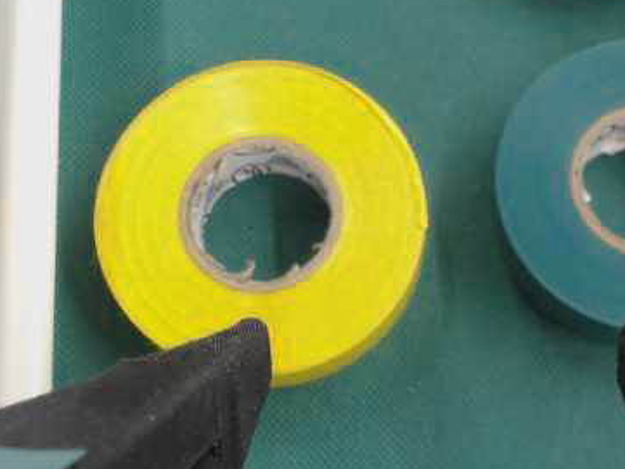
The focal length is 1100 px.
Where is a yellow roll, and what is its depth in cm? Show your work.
Location: (239, 120)
Opposite edges: (107, 164), (419, 266)
Apparent span = √((419 - 107)² + (266 - 164)²) = 328 px
True span ≈ 7.4 cm
Depth = focal length · true span / apparent span = 1100 · 7.4 / 328 = 24.8 cm
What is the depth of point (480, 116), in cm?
27.1
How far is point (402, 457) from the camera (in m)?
0.25
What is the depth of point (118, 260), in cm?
24.1
